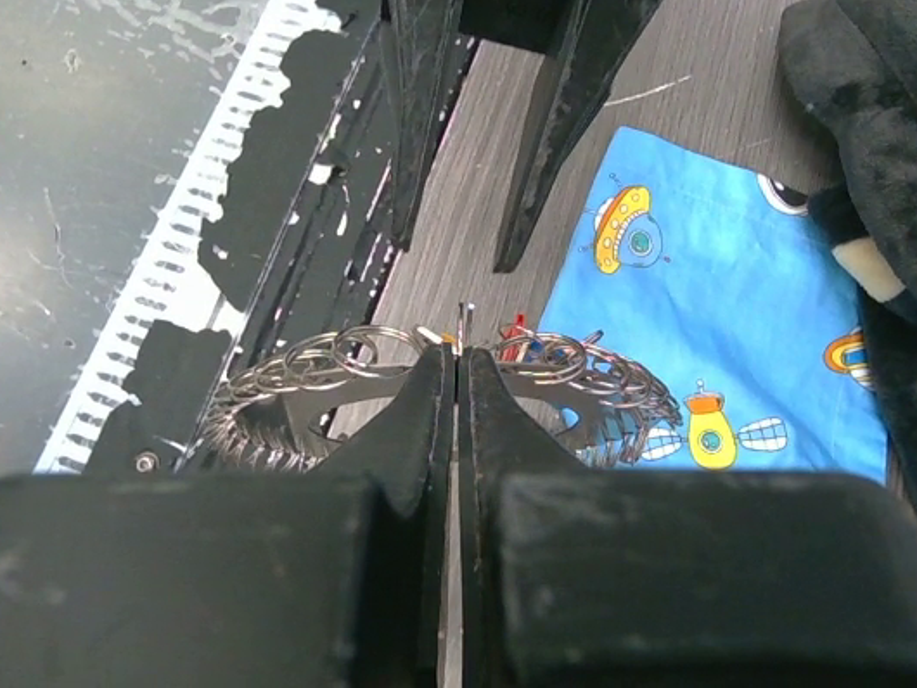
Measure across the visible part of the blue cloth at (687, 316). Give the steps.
Real span ≈ 17.1 cm
Edges: (563, 271), (868, 383)
Apparent span = sqrt((868 - 563)^2 + (383 - 271)^2) = 325 px
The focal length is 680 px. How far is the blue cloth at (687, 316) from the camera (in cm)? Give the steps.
Distance = focal length * real span / apparent span = 680 * 17.1 / 325 = 35.8 cm
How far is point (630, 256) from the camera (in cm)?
36.5
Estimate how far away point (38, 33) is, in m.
0.405
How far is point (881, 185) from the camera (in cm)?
30.3
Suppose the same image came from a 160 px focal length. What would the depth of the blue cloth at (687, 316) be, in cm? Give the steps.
Distance = focal length * real span / apparent span = 160 * 17.1 / 325 = 8.4 cm
